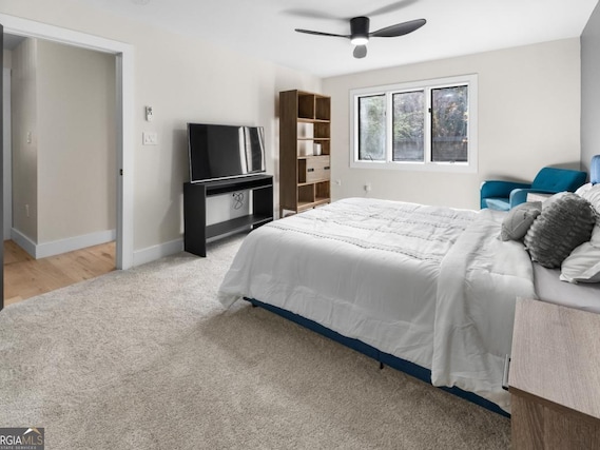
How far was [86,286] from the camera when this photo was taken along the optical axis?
315cm

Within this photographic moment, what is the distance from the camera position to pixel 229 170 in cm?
436

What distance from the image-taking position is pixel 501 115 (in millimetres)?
4496

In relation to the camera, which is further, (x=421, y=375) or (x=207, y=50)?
(x=207, y=50)

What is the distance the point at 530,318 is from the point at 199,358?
1.66 m

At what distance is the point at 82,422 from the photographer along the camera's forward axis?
158 centimetres

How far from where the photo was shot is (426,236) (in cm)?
226

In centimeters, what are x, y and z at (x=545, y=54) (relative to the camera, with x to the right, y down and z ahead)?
(284, -197, 410)

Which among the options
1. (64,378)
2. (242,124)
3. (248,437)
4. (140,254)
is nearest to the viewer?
(248,437)

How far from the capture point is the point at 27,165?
4.12m

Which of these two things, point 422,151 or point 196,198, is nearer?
point 196,198

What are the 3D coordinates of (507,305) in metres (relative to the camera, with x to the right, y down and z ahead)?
(0.83, 0.32, 1.42)

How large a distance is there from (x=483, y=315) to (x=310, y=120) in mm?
4290

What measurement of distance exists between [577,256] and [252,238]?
1782mm

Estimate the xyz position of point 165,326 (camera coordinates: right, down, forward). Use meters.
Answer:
(-0.89, 0.67, 2.44)

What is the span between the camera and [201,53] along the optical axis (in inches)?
163

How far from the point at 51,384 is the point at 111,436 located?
1.90 ft

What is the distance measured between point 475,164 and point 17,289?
16.8ft

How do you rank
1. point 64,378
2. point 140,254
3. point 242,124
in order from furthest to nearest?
1. point 242,124
2. point 140,254
3. point 64,378

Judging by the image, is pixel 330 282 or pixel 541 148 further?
pixel 541 148

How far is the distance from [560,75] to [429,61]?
158 centimetres

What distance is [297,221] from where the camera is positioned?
2.68m

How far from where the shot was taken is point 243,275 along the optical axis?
8.10ft
